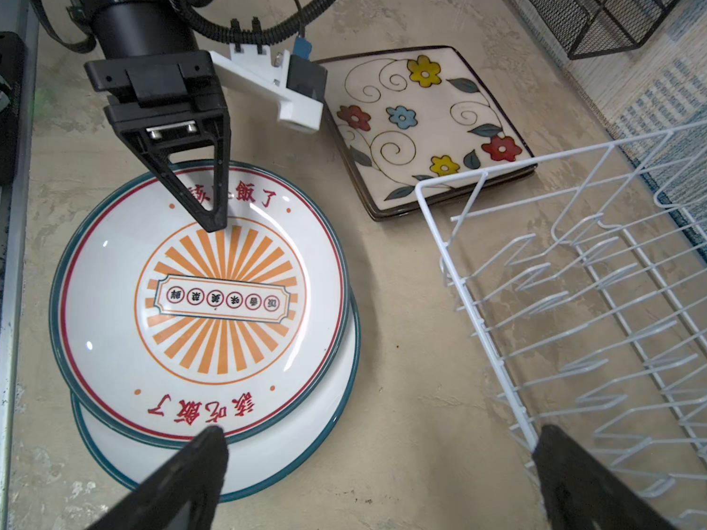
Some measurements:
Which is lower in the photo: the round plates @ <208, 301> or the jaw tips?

the jaw tips

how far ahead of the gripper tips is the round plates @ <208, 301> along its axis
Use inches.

6.6 inches

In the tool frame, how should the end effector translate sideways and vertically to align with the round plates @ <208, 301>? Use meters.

left by 0.150 meters, down by 0.057 meters

